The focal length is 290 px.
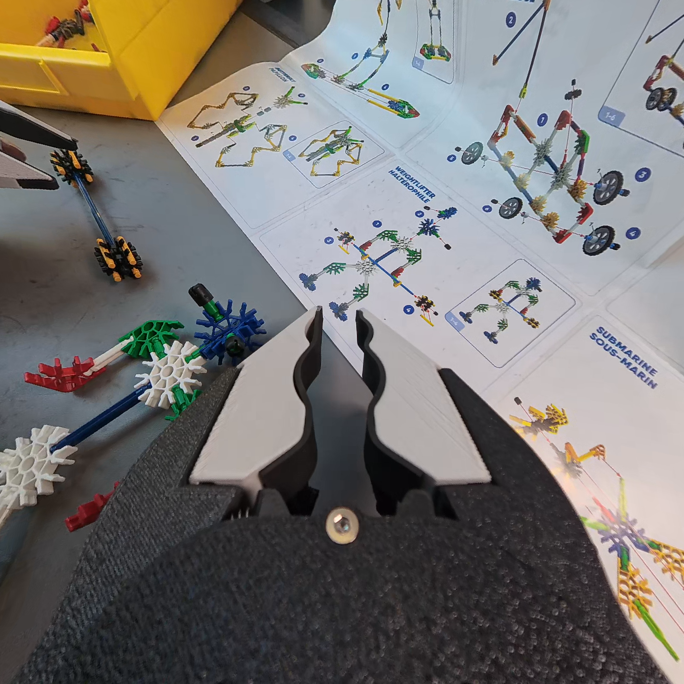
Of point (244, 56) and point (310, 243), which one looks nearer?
point (310, 243)

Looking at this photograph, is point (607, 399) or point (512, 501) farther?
point (607, 399)

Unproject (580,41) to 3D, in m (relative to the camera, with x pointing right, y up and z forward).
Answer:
(0.127, 0.160, 0.152)

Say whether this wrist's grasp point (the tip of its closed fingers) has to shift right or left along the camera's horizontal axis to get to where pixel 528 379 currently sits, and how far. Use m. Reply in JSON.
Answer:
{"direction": "right", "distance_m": 0.109}

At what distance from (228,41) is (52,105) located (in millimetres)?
193

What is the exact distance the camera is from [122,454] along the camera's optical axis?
0.155 metres

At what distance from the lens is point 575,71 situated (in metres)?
0.161

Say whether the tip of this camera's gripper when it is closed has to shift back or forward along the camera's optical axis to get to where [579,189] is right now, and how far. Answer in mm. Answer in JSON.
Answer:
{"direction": "forward", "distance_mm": 31}

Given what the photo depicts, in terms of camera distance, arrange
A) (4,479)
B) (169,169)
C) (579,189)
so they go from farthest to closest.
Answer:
(169,169)
(579,189)
(4,479)

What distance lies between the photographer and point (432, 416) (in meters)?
0.079

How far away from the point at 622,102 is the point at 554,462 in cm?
19.2

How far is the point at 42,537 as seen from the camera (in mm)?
141

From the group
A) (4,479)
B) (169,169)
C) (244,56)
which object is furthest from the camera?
(244,56)

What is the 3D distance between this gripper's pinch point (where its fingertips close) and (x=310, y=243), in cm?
8.4

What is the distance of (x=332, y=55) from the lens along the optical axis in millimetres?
294

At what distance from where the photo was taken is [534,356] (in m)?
0.171

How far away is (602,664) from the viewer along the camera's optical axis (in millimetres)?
38

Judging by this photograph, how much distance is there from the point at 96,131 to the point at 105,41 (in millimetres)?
86

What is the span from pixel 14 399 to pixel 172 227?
0.145 m

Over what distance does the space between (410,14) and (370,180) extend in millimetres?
138

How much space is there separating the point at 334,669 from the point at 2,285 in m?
0.297

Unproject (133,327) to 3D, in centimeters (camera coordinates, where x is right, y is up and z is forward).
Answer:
(-13.4, 1.0, 18.5)

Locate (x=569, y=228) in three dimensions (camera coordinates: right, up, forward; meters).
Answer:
(0.153, 0.076, 0.192)

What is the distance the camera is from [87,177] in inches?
9.08

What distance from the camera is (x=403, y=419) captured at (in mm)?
78

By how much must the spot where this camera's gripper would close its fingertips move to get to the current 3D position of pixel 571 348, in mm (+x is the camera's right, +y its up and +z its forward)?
(138, -19, 19)

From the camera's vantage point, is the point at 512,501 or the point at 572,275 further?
the point at 572,275
